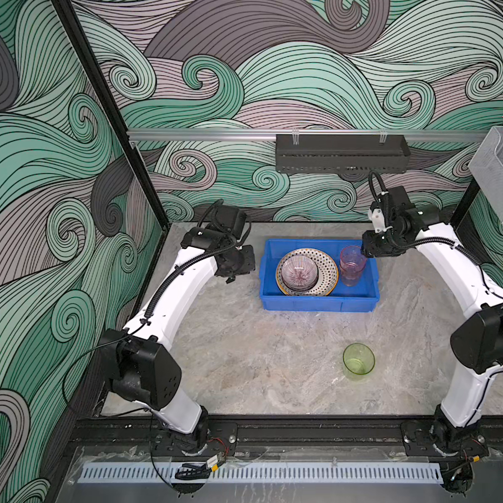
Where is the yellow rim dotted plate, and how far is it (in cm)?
(327, 268), 103.7 cm
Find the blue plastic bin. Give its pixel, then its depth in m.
(273, 296), 1.005 m
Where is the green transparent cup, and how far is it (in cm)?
(359, 359), 87.1 cm
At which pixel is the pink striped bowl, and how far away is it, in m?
(299, 272), 0.987 m
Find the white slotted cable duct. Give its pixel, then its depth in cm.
(87, 473), 71.0 cm
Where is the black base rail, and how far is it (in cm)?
(91, 437), 76.3 cm
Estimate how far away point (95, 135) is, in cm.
85.7
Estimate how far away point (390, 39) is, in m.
0.785
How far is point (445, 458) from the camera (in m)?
0.725
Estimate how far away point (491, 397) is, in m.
0.815
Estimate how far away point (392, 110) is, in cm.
92.2
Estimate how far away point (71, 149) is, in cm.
76.1
